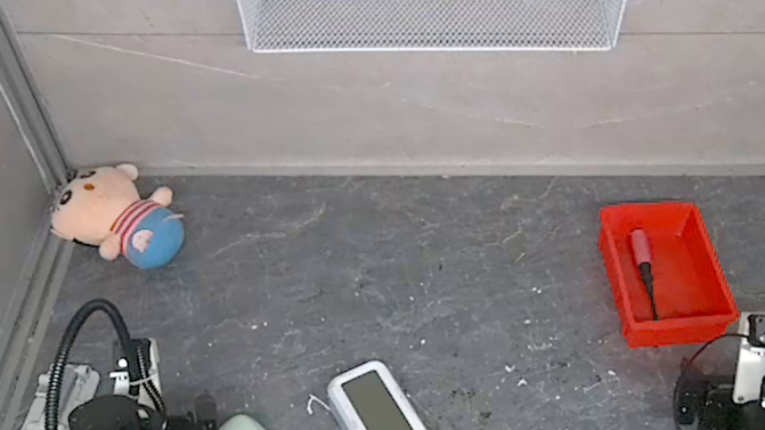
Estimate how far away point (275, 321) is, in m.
1.070
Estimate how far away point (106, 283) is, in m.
1.114
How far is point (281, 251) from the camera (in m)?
1.144
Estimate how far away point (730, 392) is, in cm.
84.1
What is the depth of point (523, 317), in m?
1.072
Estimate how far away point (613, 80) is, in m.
1.142
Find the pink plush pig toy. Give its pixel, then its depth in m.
(107, 209), 1.090 m
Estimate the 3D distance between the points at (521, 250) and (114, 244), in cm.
54.0
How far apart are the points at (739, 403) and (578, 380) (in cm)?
21.7
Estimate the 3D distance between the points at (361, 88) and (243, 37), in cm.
25.2
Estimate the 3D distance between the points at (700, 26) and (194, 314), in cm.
75.7
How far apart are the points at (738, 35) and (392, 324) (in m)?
0.591
